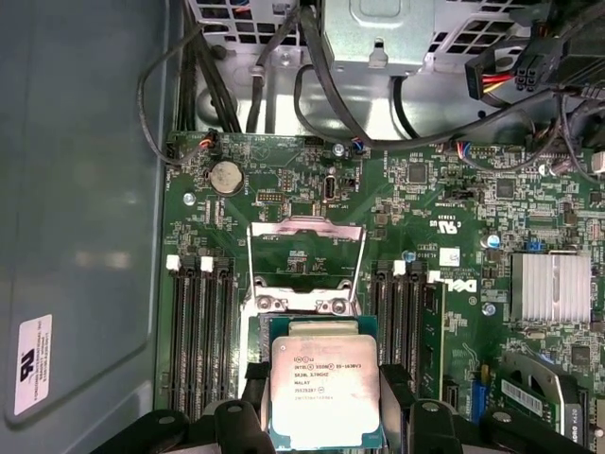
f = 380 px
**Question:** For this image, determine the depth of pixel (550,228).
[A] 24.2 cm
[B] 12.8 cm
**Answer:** A

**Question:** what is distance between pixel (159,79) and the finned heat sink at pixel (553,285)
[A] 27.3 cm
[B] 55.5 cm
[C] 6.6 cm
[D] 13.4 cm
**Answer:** A

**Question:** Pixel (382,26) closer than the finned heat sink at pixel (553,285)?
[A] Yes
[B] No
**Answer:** A

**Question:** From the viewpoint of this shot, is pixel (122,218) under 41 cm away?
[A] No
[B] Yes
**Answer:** B

